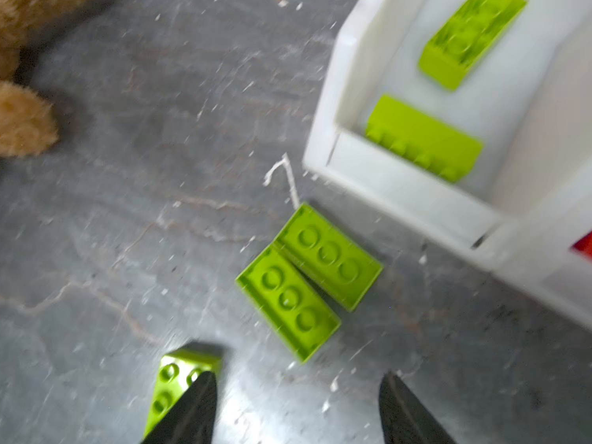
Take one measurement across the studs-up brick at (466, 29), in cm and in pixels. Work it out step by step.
True size ~ 3.2 cm
Edge pixels: (451, 16), (489, 48)
Size in the image = sqrt((489 - 451)**2 + (48 - 16)**2) = 50 px
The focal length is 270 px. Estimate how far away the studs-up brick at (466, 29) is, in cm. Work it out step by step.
Distance from the camera = focal length * true size / size in the image = 270 * 3.2 / 50 = 17.3 cm
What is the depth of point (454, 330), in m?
0.164
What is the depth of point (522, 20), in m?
0.187
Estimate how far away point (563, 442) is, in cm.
14.9
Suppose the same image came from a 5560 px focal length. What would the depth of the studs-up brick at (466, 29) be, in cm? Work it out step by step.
Distance from the camera = focal length * true size / size in the image = 5560 * 3.2 / 50 = 355.8 cm
